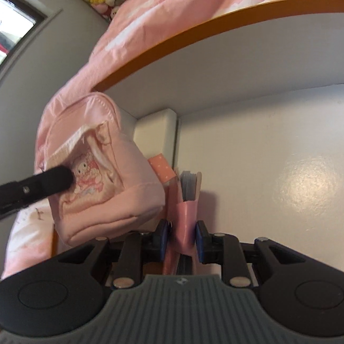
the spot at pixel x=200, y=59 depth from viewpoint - 17 centimetres
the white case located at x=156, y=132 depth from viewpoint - 25 centimetres
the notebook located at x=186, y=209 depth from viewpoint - 13 centimetres
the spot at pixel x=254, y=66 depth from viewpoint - 16 centimetres
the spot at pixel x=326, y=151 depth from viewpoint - 15 centimetres
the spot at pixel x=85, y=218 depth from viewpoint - 12 centimetres
